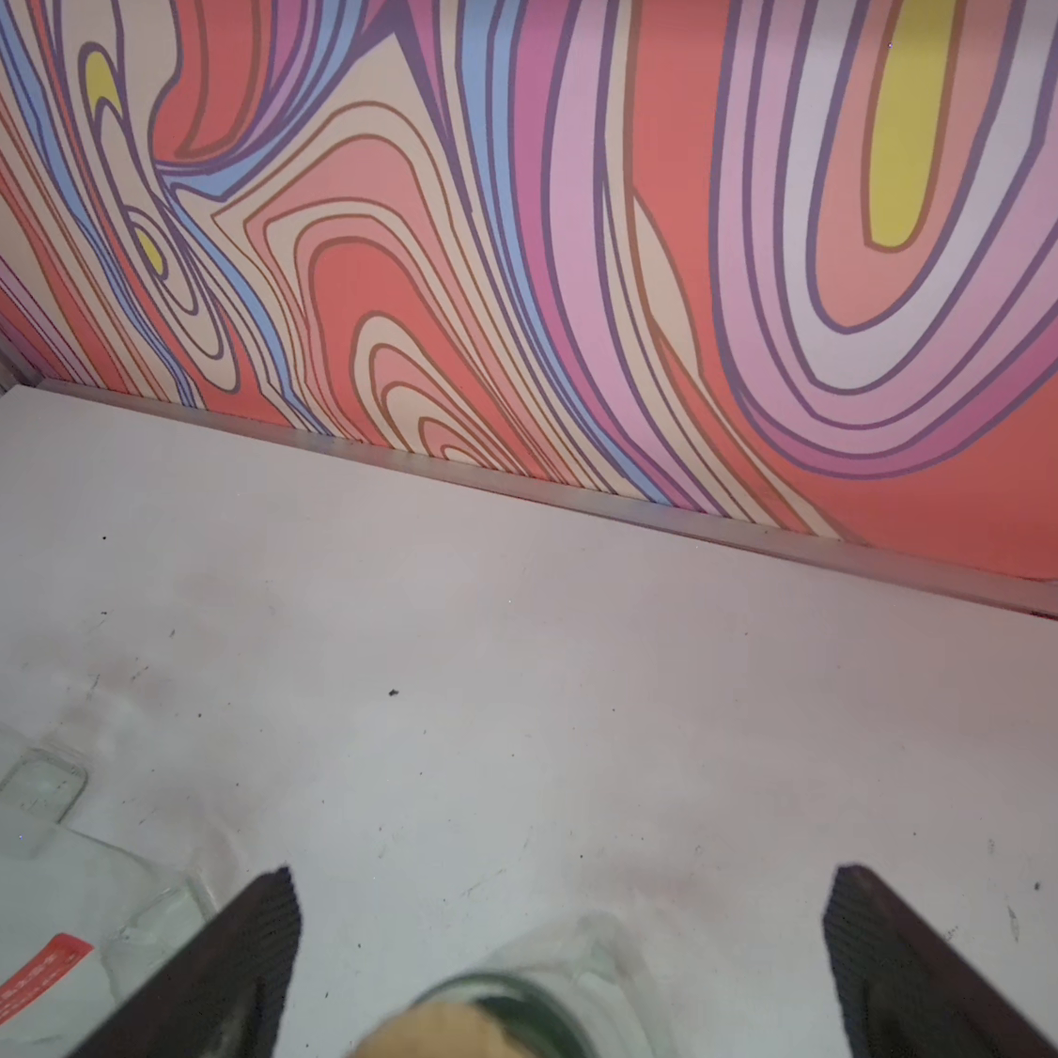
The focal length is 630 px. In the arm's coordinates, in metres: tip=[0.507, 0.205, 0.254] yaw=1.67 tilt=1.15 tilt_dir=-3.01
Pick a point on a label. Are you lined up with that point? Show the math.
Label: pixel (68, 950)
Spot straight below the gripper: (607, 1030)
Gap right in the picture ≈ -0.197 m
Gap up in the picture ≈ 0.016 m
Picture right, in the arm's axes = (cos(yaw), sin(yaw)) = (cos(1.67), sin(1.67)) = (-0.099, 0.995)
Picture up, in the arm's axes = (-sin(yaw), cos(yaw)) = (-0.995, -0.099)
Move = gap right × picture right + gap up × picture up = -0.197 × (-0.099, 0.995) + 0.016 × (-0.995, -0.099) = (0.004, -0.198) m
Target = tip + move = (0.507, 0.205) + (0.004, -0.198) = (0.511, 0.007) m
Distance to move = √(0.004² + (-0.198)²) = 0.198 m
Lined up (within 0.02 m)? 0.198 ≥ 0.02, so no
